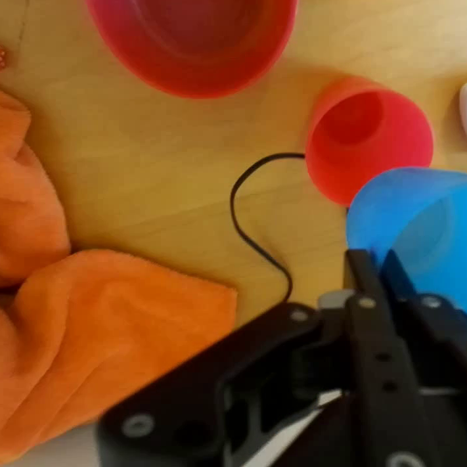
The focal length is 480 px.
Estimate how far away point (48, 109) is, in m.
0.36
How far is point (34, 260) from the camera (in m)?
0.39
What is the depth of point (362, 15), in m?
0.33
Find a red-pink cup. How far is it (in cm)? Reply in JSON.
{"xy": [368, 142], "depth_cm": 36.3}
